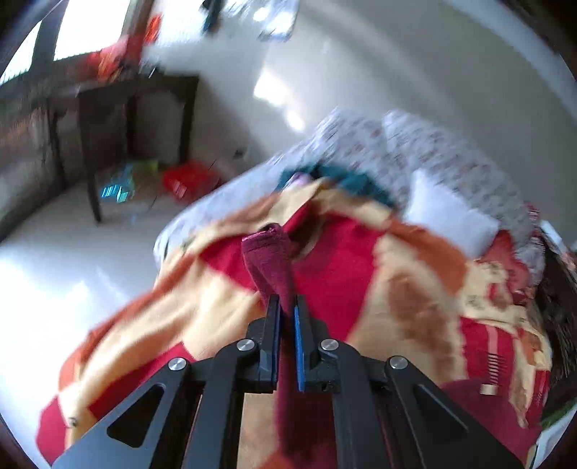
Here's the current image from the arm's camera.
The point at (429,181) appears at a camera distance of 65.2 centimetres.
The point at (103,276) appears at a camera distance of 85.6 centimetres.
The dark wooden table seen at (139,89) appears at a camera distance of 79.3 centimetres.
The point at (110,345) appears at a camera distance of 18.0 centimetres.
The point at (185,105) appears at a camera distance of 116.5 centimetres.
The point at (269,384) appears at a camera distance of 6.5 centimetres.
